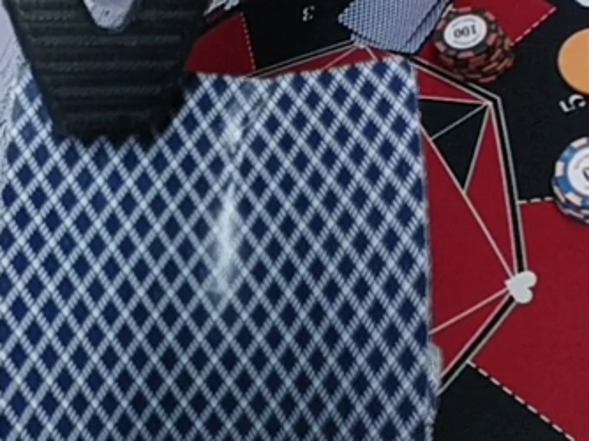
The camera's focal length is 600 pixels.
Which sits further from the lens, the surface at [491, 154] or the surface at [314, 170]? The surface at [491, 154]
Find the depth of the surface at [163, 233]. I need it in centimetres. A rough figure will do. 7 cm
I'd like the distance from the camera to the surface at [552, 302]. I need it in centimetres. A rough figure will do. 27 cm
